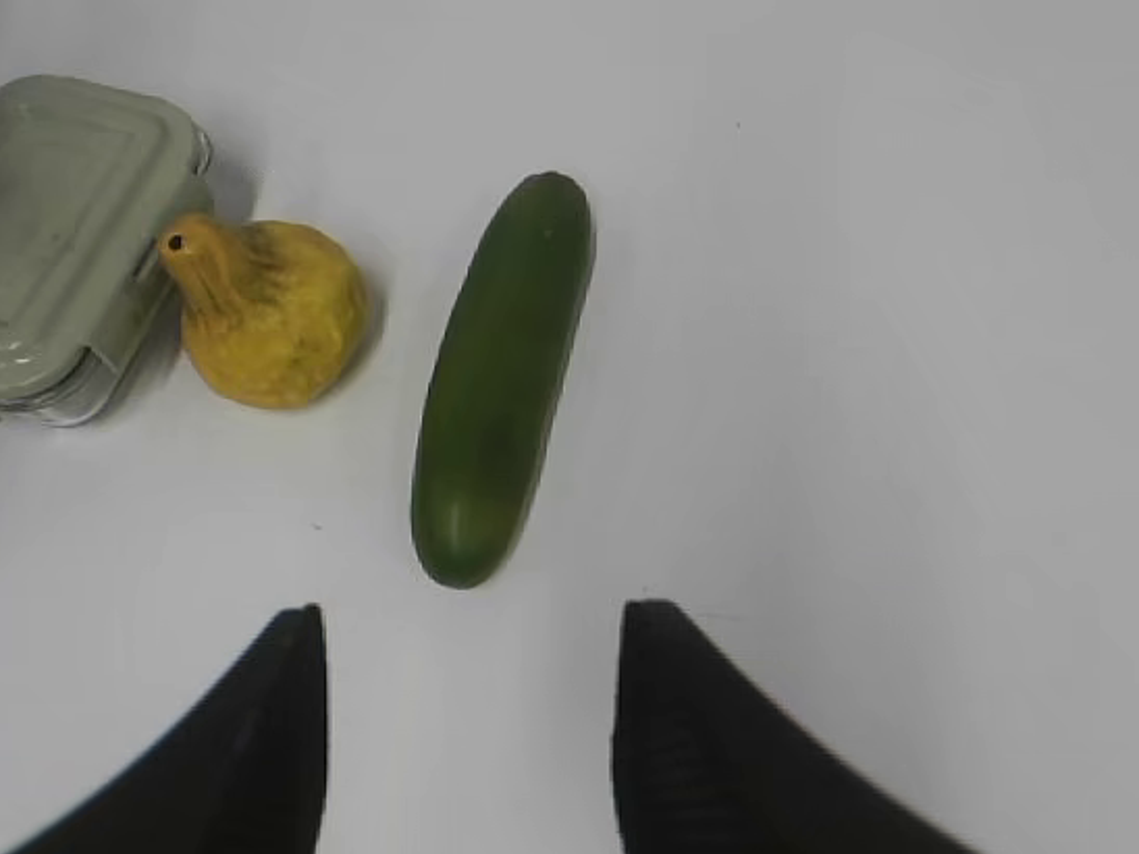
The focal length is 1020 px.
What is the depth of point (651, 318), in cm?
41.6
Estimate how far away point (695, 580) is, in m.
0.368
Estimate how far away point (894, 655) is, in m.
0.352
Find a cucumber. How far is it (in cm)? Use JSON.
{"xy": [501, 375], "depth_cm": 36.7}
